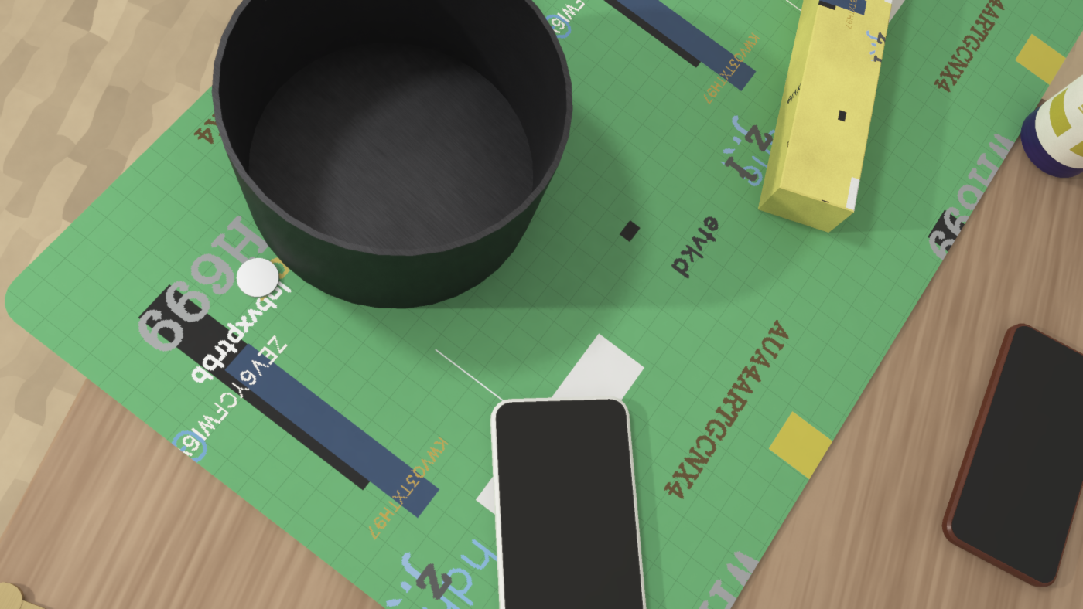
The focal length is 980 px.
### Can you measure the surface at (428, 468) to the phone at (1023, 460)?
about 34.0 cm

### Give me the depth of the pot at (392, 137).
about 55.6 cm

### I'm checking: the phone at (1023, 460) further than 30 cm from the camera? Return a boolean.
true

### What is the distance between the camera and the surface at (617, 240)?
about 56.5 cm

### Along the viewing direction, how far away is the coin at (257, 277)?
about 52.2 cm

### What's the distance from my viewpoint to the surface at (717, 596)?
about 51.6 cm

